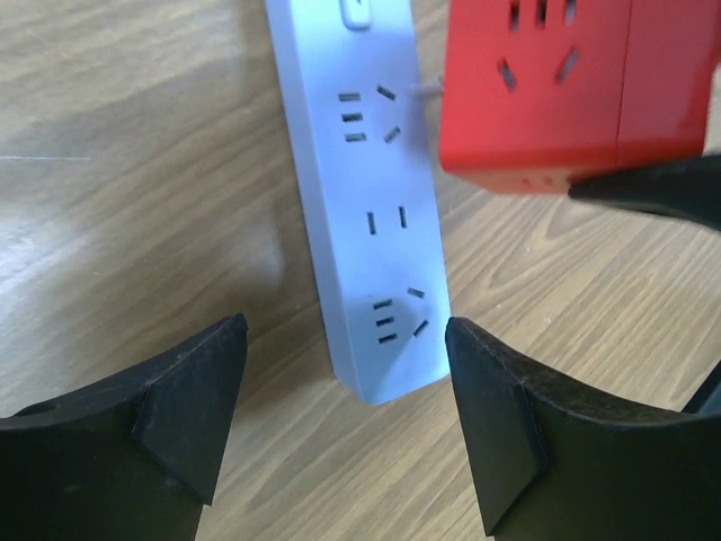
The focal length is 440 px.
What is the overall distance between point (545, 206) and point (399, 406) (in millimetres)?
126

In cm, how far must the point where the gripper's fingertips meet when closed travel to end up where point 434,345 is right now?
3.8

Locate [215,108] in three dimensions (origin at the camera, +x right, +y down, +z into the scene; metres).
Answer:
(-0.050, -0.057, 0.148)

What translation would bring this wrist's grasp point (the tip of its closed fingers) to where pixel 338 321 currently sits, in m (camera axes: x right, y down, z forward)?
(-0.003, 0.000, 0.006)

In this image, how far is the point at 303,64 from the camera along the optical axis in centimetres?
13.3

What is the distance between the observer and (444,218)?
0.648 feet

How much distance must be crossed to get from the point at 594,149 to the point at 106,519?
120mm

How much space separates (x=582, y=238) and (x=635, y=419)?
20.5cm

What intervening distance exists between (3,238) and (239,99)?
0.272ft

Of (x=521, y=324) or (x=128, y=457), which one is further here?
(x=521, y=324)

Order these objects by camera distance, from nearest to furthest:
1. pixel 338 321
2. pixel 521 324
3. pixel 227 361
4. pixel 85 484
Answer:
pixel 85 484
pixel 227 361
pixel 338 321
pixel 521 324

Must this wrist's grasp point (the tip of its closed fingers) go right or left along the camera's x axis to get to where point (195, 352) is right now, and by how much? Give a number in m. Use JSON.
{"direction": "left", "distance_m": 0.036}

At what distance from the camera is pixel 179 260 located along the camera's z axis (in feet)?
0.486

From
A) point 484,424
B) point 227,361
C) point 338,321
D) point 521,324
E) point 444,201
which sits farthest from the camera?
point 521,324

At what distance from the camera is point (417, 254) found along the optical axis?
15.9cm

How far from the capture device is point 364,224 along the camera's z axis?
0.148m

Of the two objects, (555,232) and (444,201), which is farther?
(555,232)

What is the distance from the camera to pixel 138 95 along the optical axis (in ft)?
0.451

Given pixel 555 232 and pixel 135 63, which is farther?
pixel 555 232

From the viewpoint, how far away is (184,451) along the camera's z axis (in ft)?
0.332

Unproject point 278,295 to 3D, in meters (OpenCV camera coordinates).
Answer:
(-0.032, 0.007, 0.165)

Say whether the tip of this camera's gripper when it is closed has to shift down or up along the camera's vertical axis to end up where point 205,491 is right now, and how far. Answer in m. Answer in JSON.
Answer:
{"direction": "down", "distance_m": 0.040}

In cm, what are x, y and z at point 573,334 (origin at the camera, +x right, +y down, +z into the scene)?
(11.9, 3.2, 24.9)

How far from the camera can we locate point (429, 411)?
205 millimetres

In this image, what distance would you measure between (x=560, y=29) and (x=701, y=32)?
27mm

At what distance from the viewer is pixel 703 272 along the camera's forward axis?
0.309 meters

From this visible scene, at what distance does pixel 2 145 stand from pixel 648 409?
168 mm
